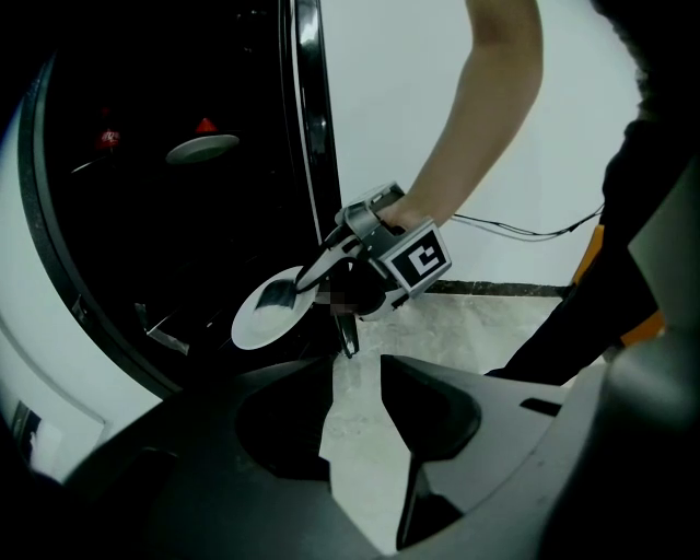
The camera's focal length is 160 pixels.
> Farther one, the spot at pixel 304,139 or the spot at pixel 361,403?
The spot at pixel 361,403.
> Given the spot at pixel 327,135 and the spot at pixel 354,208, return the one farther from the camera.
The spot at pixel 327,135.
> How far does the camera sit from the spot at pixel 342,135?
49.0cm.
> What's the depth of the spot at pixel 356,218 in this frame?
16.7cm.
> distance from the spot at pixel 304,139 to the spot at pixel 327,135?
4.1cm.
